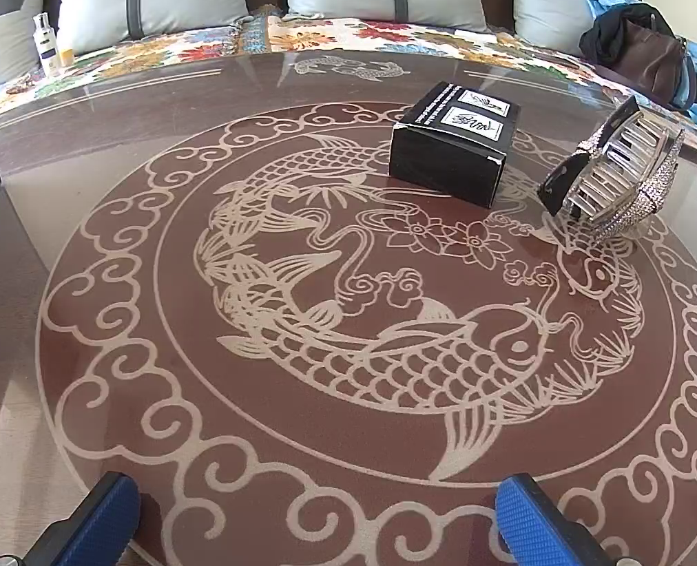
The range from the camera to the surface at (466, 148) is 19 centimetres.
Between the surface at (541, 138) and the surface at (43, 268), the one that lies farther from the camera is the surface at (541, 138).
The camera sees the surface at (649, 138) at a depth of 17 centimetres.
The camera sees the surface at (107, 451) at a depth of 11 centimetres.
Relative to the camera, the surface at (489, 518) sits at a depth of 10 centimetres.
